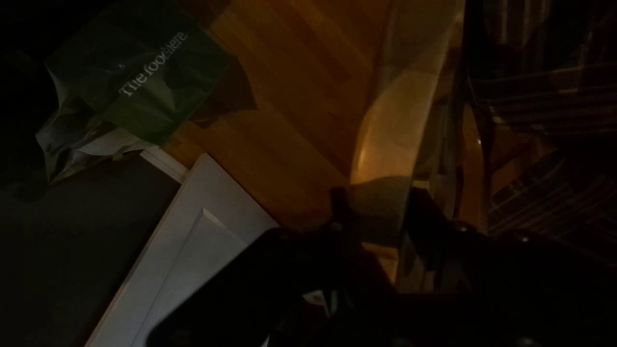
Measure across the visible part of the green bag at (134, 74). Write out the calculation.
Real span ≈ 58.0 cm
Edge pixels: (45, 154), (194, 21)
Apparent span = √((194 - 45)² + (154 - 21)²) = 200 px
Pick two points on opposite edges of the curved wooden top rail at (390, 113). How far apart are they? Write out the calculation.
Real span ≈ 2.3 cm
Edge pixels: (368, 108), (426, 123)
Apparent span = √((426 - 368)² + (123 - 108)²) = 60 px
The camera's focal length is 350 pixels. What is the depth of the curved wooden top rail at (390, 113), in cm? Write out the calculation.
Distance = focal length · real span / apparent span = 350 · 2.3 / 60 = 13.4 cm
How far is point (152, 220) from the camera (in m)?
1.254
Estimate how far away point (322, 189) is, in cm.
144.8
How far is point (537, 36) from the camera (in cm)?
51.7
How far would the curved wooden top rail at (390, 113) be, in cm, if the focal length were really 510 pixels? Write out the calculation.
Distance = focal length · real span / apparent span = 510 · 2.3 / 60 = 19.6 cm
